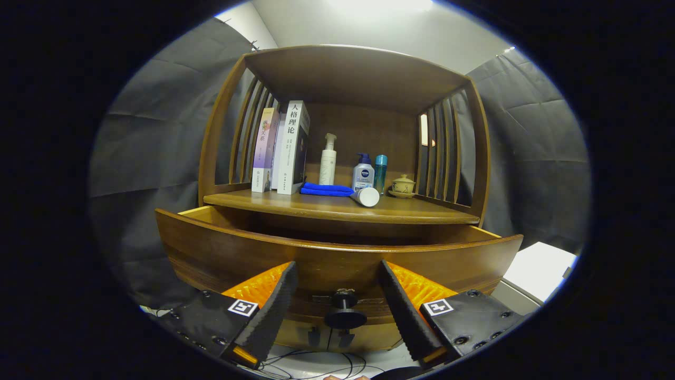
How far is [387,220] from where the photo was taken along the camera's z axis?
0.847 ft

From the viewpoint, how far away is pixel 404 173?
1.975 feet

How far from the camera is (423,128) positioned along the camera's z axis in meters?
0.54

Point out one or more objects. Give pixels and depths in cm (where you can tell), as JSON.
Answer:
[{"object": "blue cloth", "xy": [327, 189], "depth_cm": 43.0}, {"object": "drawer", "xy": [337, 258], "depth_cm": 13.6}, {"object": "white tube", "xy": [366, 196], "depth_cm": 30.7}, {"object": "countertop", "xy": [295, 203]}, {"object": "small pot", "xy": [403, 184], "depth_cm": 50.7}]

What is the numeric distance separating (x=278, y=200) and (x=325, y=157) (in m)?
0.24

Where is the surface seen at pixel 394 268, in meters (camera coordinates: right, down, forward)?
(0.042, 0.067, 0.125)

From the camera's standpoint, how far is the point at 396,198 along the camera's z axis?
1.733 feet

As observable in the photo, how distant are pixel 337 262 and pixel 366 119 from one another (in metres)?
0.59

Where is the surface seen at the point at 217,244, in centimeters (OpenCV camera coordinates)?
(-12.5, 5.5, 13.4)

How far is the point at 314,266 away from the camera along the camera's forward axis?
5.40 inches

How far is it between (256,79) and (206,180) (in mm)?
332

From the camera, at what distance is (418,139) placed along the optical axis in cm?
57.0

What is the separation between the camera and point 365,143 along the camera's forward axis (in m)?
0.58

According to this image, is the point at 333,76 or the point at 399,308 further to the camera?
the point at 333,76

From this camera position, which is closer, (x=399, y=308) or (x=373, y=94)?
(x=399, y=308)

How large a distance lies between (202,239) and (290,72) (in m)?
0.47

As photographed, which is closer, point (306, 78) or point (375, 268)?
point (375, 268)

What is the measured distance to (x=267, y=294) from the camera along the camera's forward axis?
85 mm
